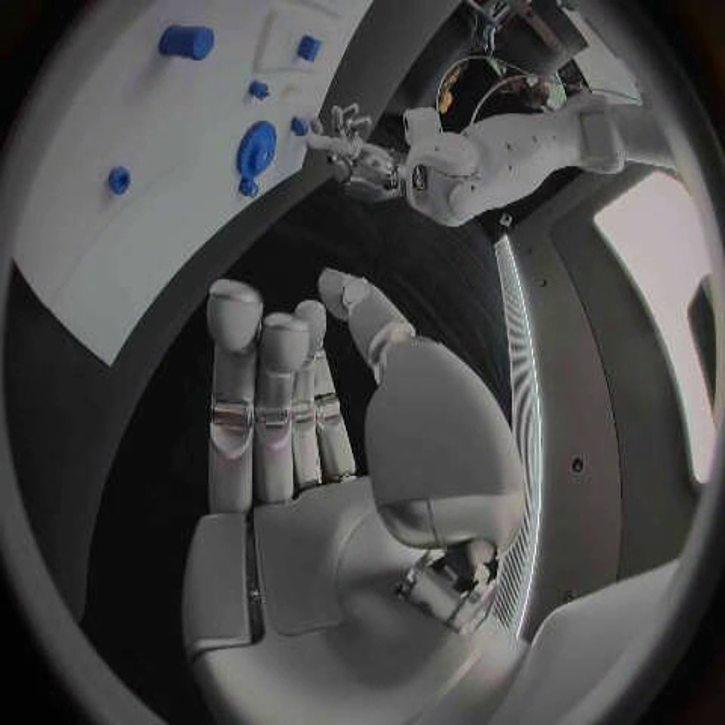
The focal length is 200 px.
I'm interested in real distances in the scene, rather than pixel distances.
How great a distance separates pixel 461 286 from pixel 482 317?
340mm

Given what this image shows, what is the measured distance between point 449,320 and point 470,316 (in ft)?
1.215

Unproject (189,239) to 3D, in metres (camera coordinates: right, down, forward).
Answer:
(-0.194, -0.112, 0.172)

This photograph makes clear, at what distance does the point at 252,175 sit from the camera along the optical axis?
19.1 cm

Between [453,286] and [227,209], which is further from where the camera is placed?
[453,286]

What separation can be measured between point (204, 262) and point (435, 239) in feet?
5.897

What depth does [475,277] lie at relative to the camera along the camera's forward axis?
72.58 inches

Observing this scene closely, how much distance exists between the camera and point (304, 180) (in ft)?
1.231

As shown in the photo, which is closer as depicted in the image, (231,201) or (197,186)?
(197,186)

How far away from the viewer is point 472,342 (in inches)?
56.95

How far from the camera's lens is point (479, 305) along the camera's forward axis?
1.720 metres

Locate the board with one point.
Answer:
(136,227)

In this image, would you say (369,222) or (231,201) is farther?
(369,222)

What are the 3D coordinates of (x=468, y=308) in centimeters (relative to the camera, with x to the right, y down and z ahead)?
(94.2, -35.1, 156.6)

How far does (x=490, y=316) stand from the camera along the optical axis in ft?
5.978

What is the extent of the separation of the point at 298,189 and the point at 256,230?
0.130m

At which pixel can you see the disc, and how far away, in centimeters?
(257, 148), 16.6 centimeters

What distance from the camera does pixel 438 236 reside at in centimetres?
165.2

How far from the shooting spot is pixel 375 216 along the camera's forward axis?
4.178 ft
